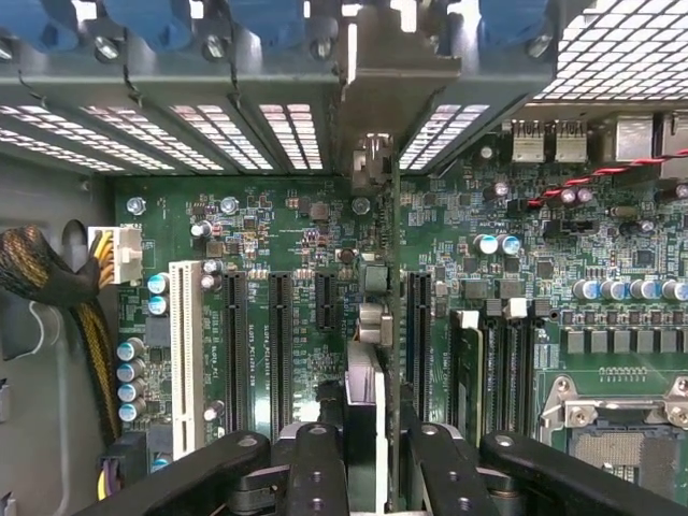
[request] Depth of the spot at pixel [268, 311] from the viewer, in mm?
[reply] Around 191 millimetres.
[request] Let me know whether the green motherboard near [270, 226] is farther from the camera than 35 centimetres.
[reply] No.
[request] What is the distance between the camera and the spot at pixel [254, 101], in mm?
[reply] Around 92 millimetres.
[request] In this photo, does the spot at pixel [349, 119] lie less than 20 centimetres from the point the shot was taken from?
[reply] Yes.
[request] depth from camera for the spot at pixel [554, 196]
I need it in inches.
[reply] Around 6.5 inches.
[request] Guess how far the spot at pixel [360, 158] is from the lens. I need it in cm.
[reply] Around 13.9 centimetres.
